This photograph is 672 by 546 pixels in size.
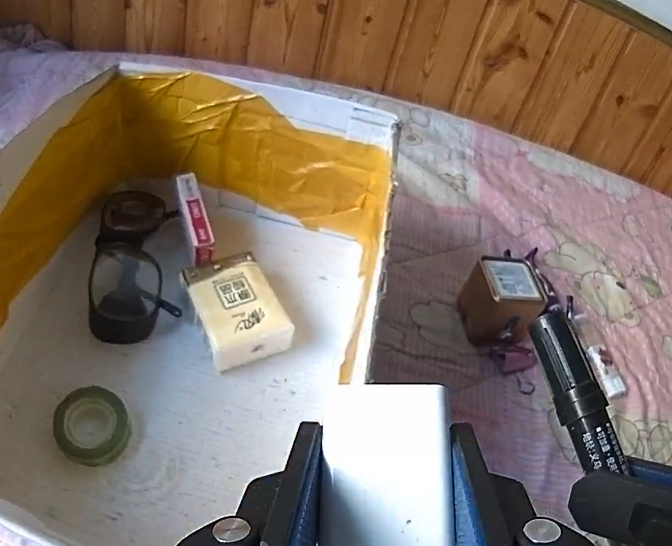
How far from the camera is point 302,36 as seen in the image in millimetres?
564

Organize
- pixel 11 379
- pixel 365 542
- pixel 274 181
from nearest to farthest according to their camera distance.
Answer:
pixel 365 542 < pixel 11 379 < pixel 274 181

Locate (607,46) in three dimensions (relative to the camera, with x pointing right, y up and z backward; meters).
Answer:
(0.330, 0.293, -0.502)

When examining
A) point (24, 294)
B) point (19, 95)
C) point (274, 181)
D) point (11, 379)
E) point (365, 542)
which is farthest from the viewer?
point (19, 95)

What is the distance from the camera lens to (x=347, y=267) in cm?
38.3

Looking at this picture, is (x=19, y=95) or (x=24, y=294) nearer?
(x=24, y=294)

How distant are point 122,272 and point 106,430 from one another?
12.0 centimetres

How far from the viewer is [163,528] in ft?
0.74

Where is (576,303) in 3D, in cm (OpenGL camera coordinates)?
(21.8, -2.5, -40.7)

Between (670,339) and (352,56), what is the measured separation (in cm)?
48.9

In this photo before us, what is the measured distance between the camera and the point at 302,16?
1.787ft

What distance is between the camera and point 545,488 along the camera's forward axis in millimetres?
278

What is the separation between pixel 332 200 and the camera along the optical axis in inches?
14.98

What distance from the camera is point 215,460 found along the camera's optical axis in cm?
26.1

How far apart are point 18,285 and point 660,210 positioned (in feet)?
2.41

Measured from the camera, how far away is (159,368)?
0.29 metres

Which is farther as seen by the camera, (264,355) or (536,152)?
(536,152)

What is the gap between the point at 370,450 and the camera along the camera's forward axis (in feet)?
0.34

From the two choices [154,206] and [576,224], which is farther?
[576,224]

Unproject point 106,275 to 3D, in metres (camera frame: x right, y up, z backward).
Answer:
(-0.163, 0.000, -0.321)

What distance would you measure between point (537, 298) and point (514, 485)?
0.27 meters

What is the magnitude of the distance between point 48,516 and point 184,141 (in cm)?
28.1

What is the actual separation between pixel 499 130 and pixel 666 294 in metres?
0.29
